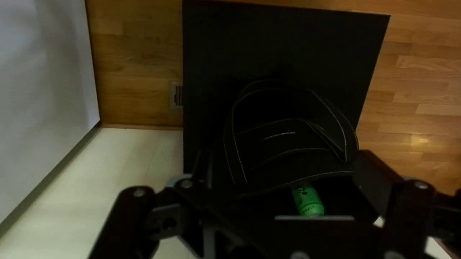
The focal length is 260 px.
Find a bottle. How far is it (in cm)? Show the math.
Position in the image: (307, 200)
Opposite edges: (296, 206), (319, 197)
Apparent span = √((319 − 296)² + (206 − 197)²) = 25 px
True span ≈ 6.5 cm
Distance from the camera = focal length × true span / apparent span = 260 × 6.5 / 25 = 67.6 cm
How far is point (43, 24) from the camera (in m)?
0.764
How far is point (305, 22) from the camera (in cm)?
70.2
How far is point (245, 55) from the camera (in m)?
0.726
